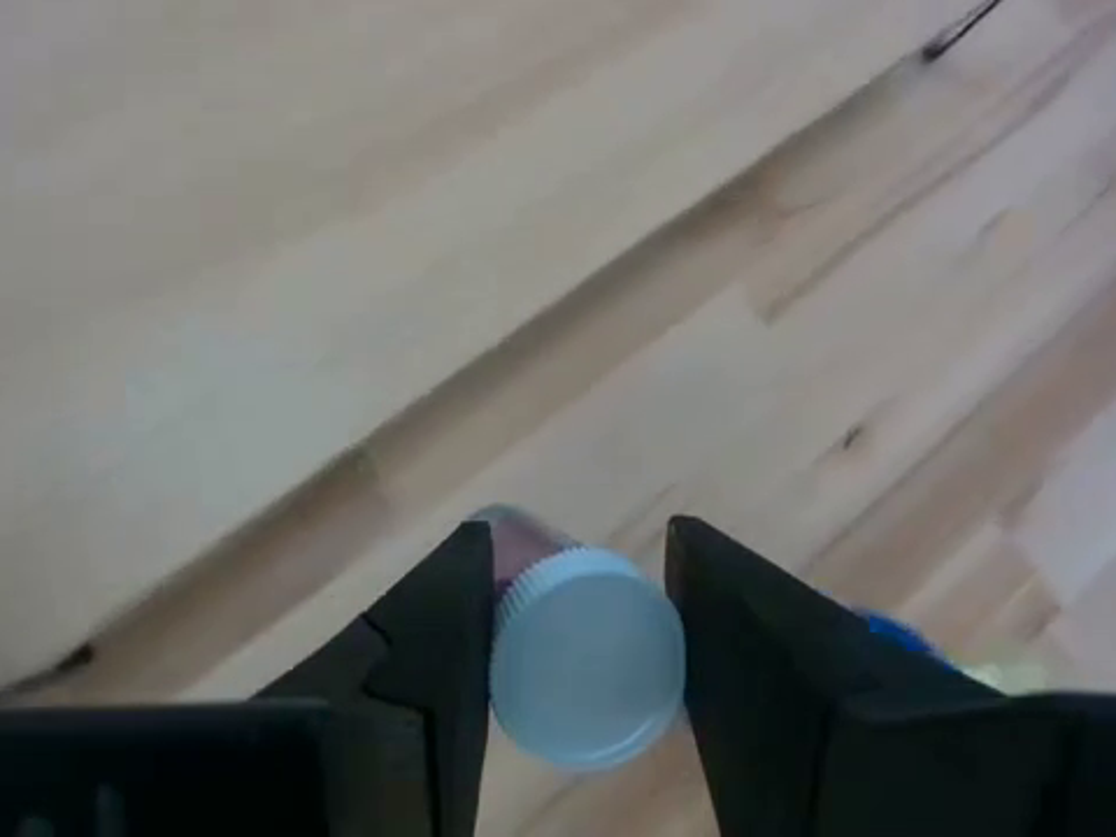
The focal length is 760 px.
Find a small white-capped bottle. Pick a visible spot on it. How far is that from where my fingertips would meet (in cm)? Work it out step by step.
Where the fingertips would meet: at (575, 557), depth ≈ 11.0 cm
Small white-capped bottle: at (584, 659), depth ≈ 9.3 cm
Forward = object depth − fingertip depth = 9.3 − 11.0 = -1.7 cm
Right of the fingertips ≈ 0.0 cm
Down from the fingertips ≈ 1.0 cm
Distance = √(forward² + right² + down²) = √((-1.7)² + 0.0² + 1.0²) = 2.0 cm
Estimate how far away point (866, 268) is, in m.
0.299
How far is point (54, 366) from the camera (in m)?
0.197
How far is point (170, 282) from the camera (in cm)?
20.6
